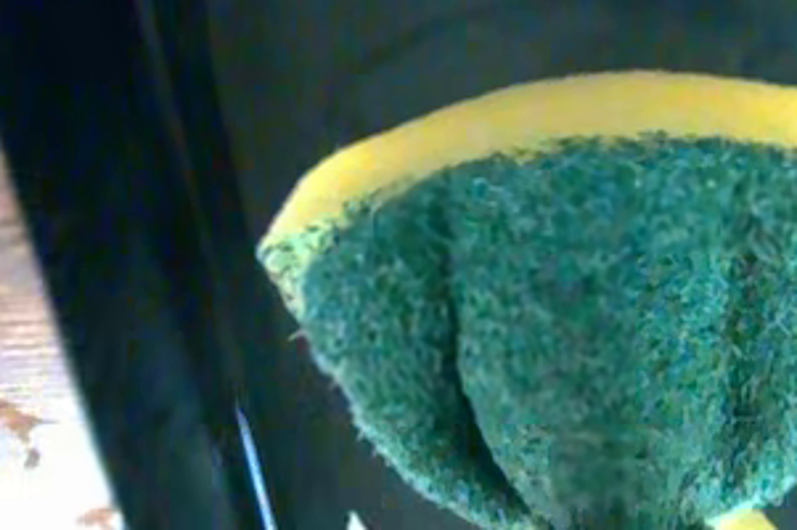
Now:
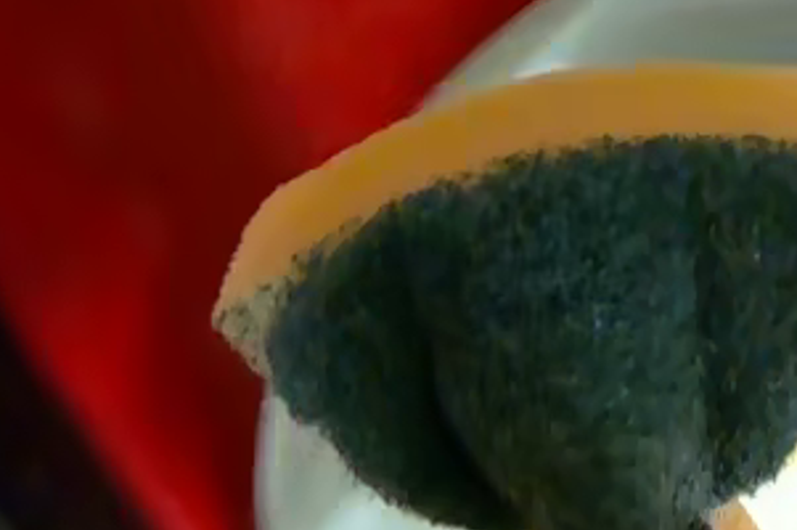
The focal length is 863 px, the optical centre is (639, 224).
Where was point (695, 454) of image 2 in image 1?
moved
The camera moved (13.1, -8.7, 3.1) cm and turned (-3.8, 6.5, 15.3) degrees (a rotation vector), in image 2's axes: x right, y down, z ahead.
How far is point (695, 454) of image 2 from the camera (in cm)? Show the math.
Match in image 1: it moved, so can't triangulate
Depth ≈ 7.6 cm
